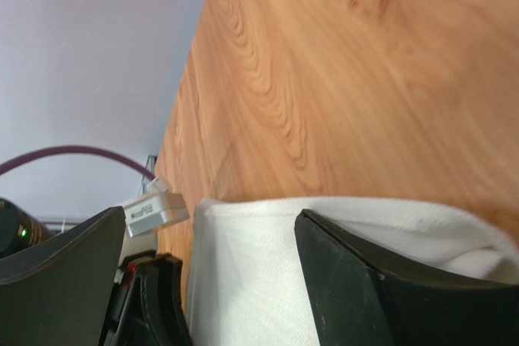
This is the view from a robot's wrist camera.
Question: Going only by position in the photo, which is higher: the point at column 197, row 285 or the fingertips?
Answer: the fingertips

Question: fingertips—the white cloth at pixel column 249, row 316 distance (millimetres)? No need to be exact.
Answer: 95 mm

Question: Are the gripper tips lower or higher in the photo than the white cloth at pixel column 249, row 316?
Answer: higher

